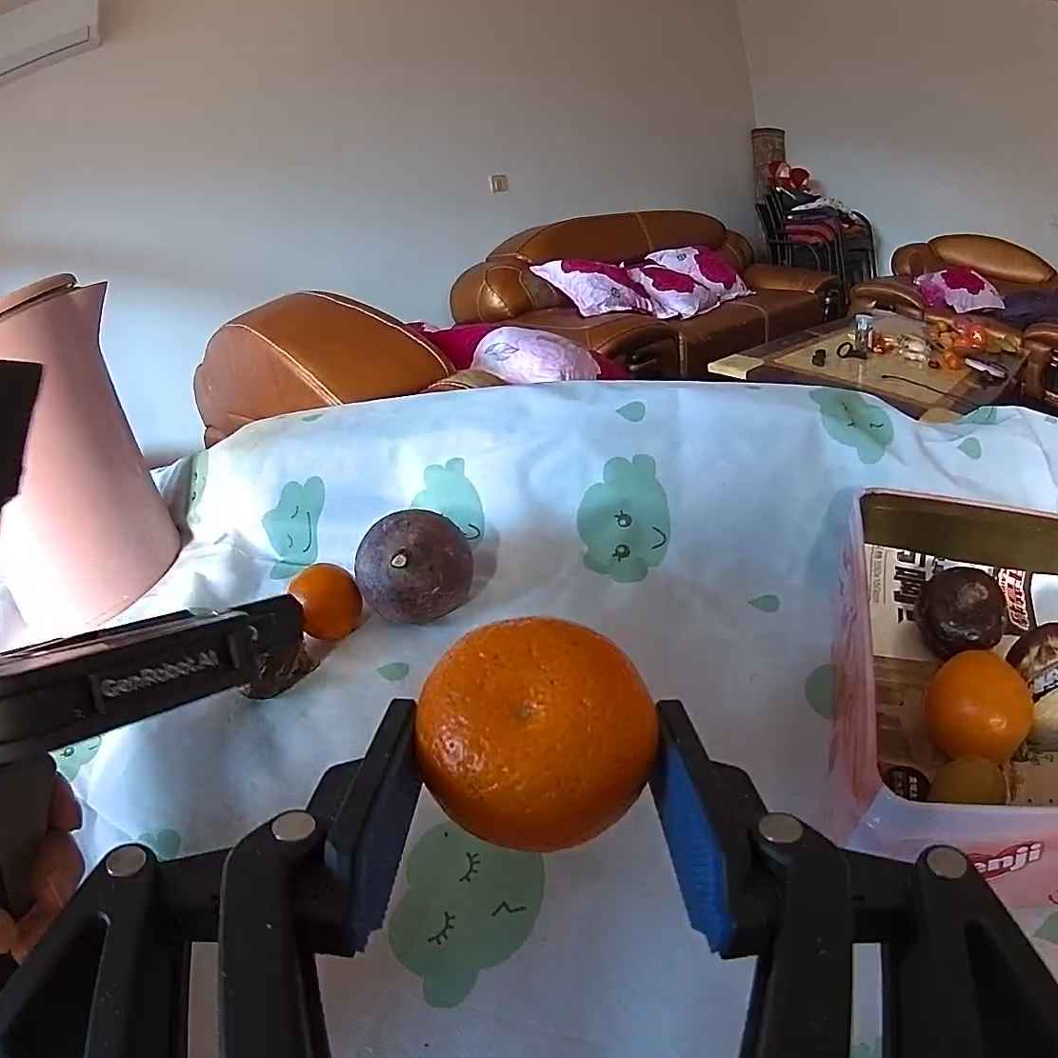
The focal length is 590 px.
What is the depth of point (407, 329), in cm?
117.9
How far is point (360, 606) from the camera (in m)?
0.257
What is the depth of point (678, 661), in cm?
21.4
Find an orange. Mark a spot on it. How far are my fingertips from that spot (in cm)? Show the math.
Where the fingertips would meet: at (536, 725), depth ≈ 12.9 cm
Orange: at (537, 722), depth ≈ 9.5 cm
Forward = object depth - fingertip depth = 9.5 - 12.9 = -3.4 cm
Right of the fingertips ≈ 0.0 cm
Down from the fingertips ≈ -1.0 cm
Distance = √(forward² + right² + down²) = √((-3.4)² + 0.0² + (-1.0)²) = 3.5 cm
